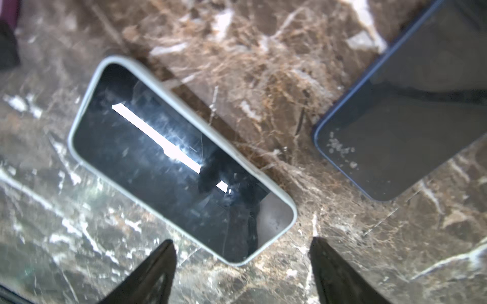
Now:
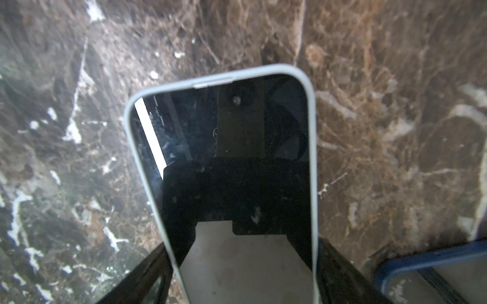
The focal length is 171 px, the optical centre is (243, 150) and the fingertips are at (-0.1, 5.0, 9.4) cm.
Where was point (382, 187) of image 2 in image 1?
[251, 74]
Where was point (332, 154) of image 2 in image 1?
[195, 82]
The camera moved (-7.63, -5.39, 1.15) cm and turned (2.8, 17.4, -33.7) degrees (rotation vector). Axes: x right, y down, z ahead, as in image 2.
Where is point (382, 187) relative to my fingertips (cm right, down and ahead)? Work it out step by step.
In image 1: (251, 74)
Lens distortion: small
With the camera's turn undone = (251, 74) rotated by (-2.8, -17.4, 33.7) degrees = (240, 86)
Shift in x = 240 - 382 = -142 px
Pixels from centre = 240 - 243 = -3 px
Depth = (focal length * move right - pixels from centre * move ahead) / shift = (171 * (-7.63) - (-3) * 1.15) / (-142) = (-1304.73 - (-3.45)) / (-142) = -1301.28 / (-142) = 9.2 cm
Right of the camera: about 7.5 cm
Down from the camera: about 1.8 cm
From the fingertips = (right, down, depth) - fingertips = (7.5, 1.8, 9.2) - (-0.1, 5.0, 9.4) = (7.6, -3.2, -0.2) cm
If I closed now, would that point be between the fingertips? no
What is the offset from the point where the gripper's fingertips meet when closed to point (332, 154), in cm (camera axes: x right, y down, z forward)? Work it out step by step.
In image 1: (195, 82)
Lens distortion: small
With the camera's turn undone = (195, 82) rotated by (-2.8, -17.4, 33.7) degrees = (187, 53)
Shift in x = 187 - 332 = -145 px
Pixels from centre = 187 - 243 = -56 px
Depth = (focal length * move right - pixels from centre * move ahead) / shift = (171 * (-7.63) - (-56) * 1.15) / (-145) = (-1304.73 - (-64.4)) / (-145) = -1240.33 / (-145) = 8.6 cm
Right of the camera = (x - centre x) * depth / focal length = (332 - 243) * 8.6 / 171 = 4.5 cm
Down from the camera = (y - centre y) * depth / focal length = (154 - 150) * 8.6 / 171 = 0.2 cm
From the fingertips = (right, down, depth) - fingertips = (4.5, 0.2, 8.6) - (-0.1, 5.0, 9.4) = (4.6, -4.8, -0.8) cm
If I closed now, would that point be between the fingertips? no
